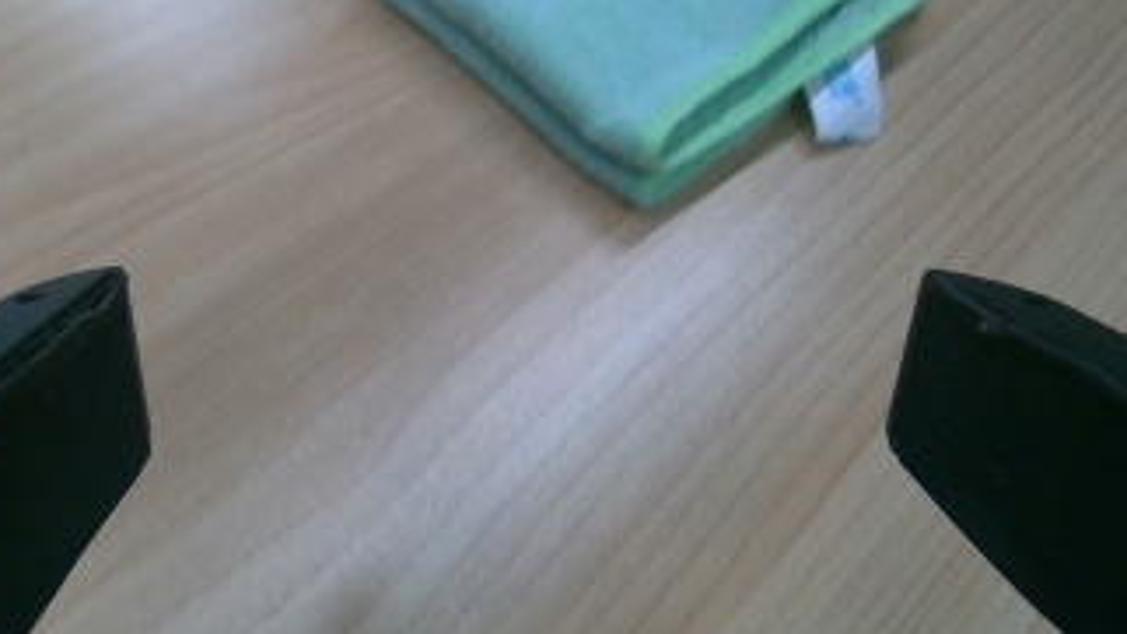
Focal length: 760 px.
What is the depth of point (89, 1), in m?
0.240
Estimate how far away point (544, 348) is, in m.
0.174
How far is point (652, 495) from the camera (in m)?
0.156
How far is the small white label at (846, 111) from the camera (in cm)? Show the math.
True span ≈ 2.0 cm
Edge pixels: (840, 65), (851, 141)
Span in pixels = √((851 − 840)² + (141 − 65)²) = 77 px
Distance = focal length × true span / span in pixels = 760 × 2.0 / 77 = 19.7 cm
